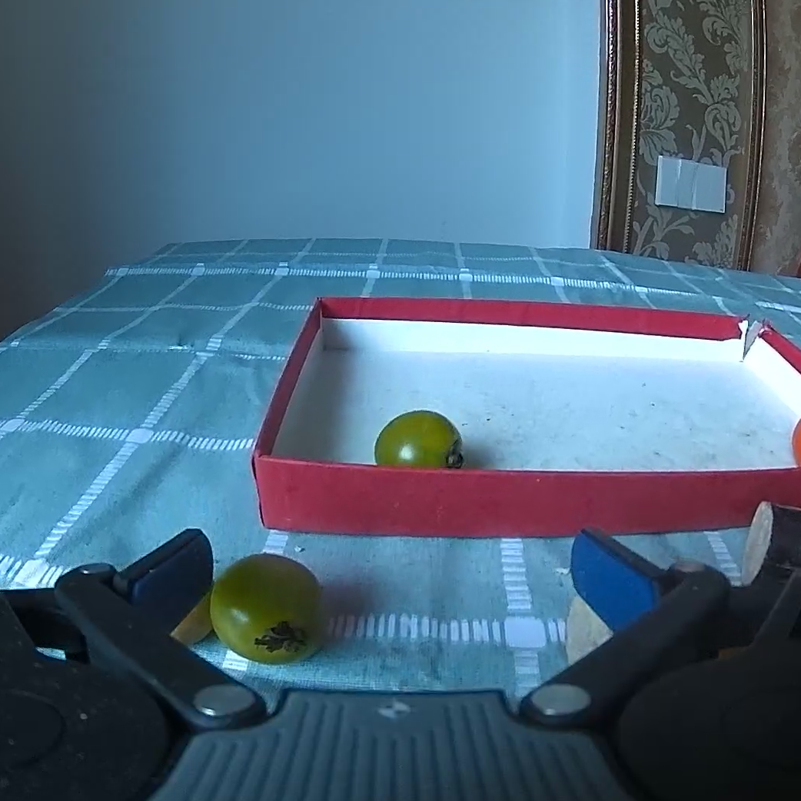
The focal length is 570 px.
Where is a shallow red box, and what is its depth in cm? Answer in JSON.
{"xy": [621, 420], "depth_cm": 29.7}
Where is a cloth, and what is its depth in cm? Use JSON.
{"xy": [104, 431], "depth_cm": 27.9}
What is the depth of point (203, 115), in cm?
76.5
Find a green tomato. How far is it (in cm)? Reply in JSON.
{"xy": [420, 438], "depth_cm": 21.1}
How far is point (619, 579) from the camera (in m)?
0.115
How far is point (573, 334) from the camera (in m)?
0.369
